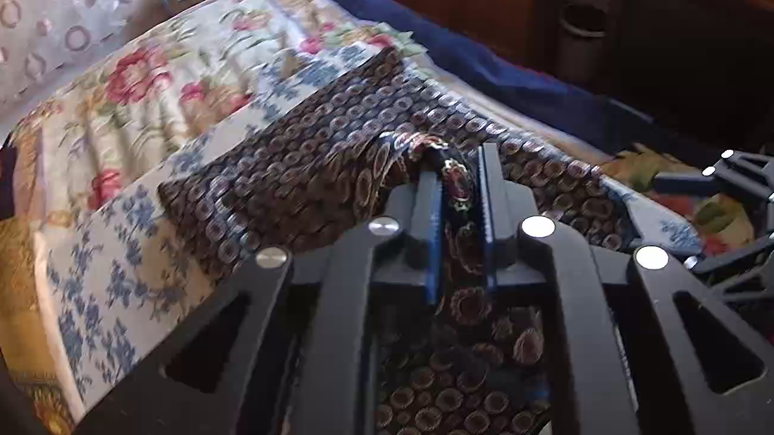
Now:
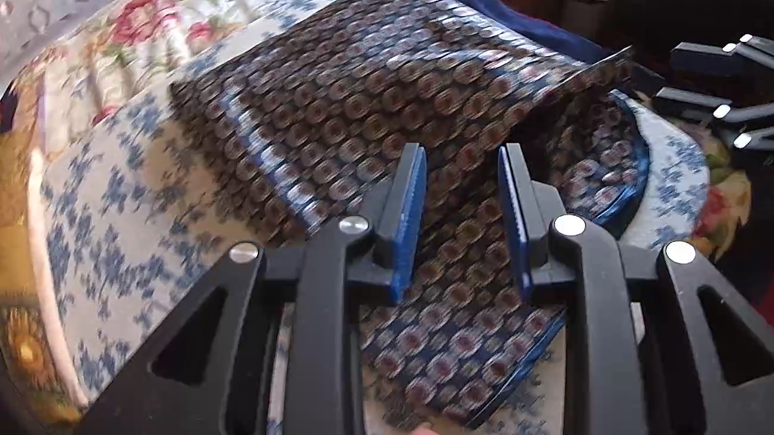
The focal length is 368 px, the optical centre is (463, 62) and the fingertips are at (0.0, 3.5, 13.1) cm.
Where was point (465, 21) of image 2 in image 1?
[449, 113]
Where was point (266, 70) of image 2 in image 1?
[251, 173]
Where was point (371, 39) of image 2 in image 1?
[353, 137]
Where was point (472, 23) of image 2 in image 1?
[457, 114]
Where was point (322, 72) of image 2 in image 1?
[306, 175]
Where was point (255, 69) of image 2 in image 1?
[240, 171]
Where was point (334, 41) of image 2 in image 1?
[317, 140]
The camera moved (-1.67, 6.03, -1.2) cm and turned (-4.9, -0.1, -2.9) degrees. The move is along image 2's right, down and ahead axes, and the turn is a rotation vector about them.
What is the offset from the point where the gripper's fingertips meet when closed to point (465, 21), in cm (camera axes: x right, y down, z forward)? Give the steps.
In image 1: (449, 113)
Lens distortion: small
Corrected for the turn = (449, 113) rotated by (4.9, 0.1, 2.9) degrees = (448, 80)
Disparity in y = 80 - 21 = 59 px
Pixels from centre = 80 - 62 = 18 px
Depth = (focal length * move down - pixels from centre * move ahead) / disparity = (368 * 6.03 - 18 * (-1.2)) / 59 = (2219.04 - (-21.6)) / 59 = 2240.64 / 59 = 38.0 cm
Right of the camera = (x - centre x) * depth / focal length = (465 - 463) * 38.0 / 368 = 0.2 cm
Down from the camera = (y - centre y) * depth / focal length = (21 - 62) * 38.0 / 368 = -4.2 cm
From the fingertips = (right, down, depth) - fingertips = (0.2, -4.2, 38.0) - (0.0, 3.5, 13.1) = (0.2, -7.7, 24.9) cm
Would closing now pinch that exact spot? no
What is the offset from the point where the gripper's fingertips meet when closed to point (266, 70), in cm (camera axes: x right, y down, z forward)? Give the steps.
In image 1: (251, 173)
Lens distortion: too large to triangulate
Depth by eye ≈ 29.9 cm
Right of the camera ≈ -17.9 cm
Down from the camera ≈ 0.8 cm
From the fingertips = (right, down, depth) - fingertips = (-17.9, 0.8, 29.9) - (0.0, 3.5, 13.1) = (-17.9, -2.7, 16.8) cm
Would closing now pinch that exact spot? no
